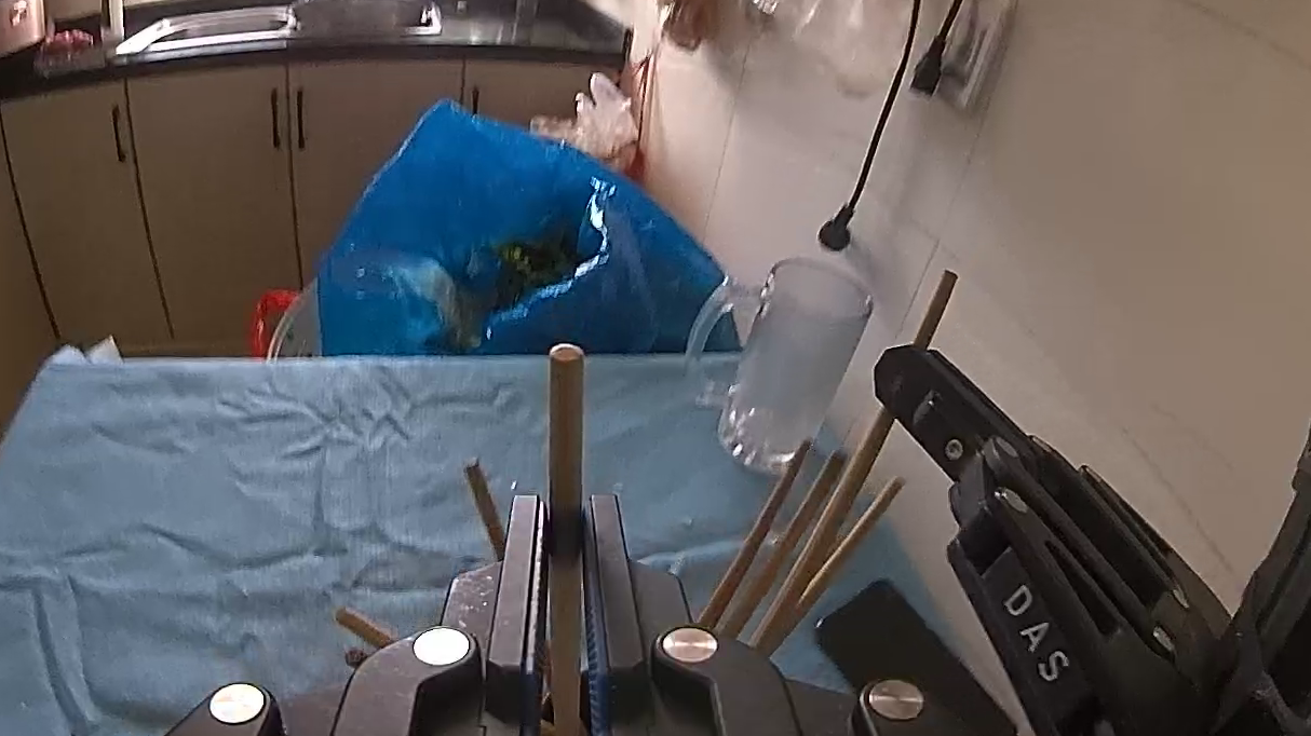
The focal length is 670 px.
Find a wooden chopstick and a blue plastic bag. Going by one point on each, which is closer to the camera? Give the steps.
Wooden chopstick: at (784, 486), depth ≈ 24.6 cm
Blue plastic bag: at (411, 267), depth ≈ 73.6 cm
Compare the depths: 24.6 < 73.6
Closer: wooden chopstick
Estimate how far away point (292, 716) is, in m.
0.068
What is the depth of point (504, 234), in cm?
81.5
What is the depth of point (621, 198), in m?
0.756
